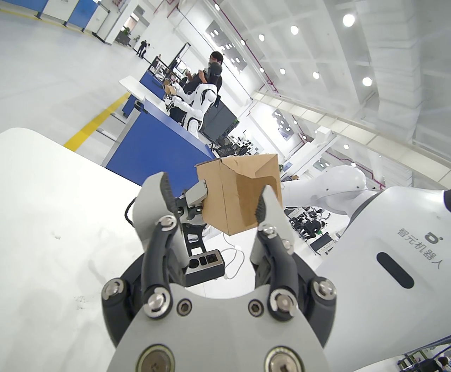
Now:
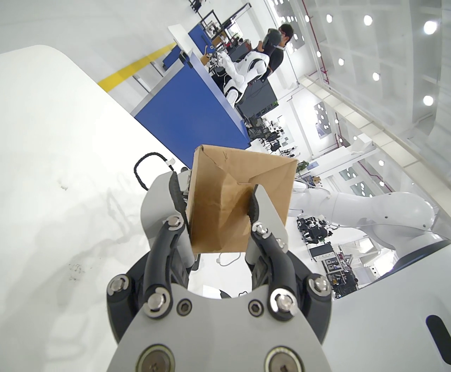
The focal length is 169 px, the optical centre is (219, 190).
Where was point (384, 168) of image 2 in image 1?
[351, 150]
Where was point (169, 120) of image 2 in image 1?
[139, 161]
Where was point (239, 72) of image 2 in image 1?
[193, 106]
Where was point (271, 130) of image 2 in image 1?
[240, 145]
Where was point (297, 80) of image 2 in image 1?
[249, 96]
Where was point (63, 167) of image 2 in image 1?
[52, 222]
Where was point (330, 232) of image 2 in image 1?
[323, 222]
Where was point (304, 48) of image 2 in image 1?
[248, 68]
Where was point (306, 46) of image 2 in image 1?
[248, 66]
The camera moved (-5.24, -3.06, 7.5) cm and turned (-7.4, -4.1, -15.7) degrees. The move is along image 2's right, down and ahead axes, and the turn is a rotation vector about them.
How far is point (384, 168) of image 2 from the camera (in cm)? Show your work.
Same point in image 1: (351, 150)
Lens distortion: too large to triangulate
Depth ≈ 488.8 cm
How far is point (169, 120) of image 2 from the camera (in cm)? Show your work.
Same point in image 1: (139, 161)
Lens distortion: small
Without the rotation = (139, 161) rotated by (7.4, 4.1, 15.7) degrees = (164, 120)
Shift in x = 164 - 169 = -5 px, too small to triangulate
Depth ≈ 99.8 cm
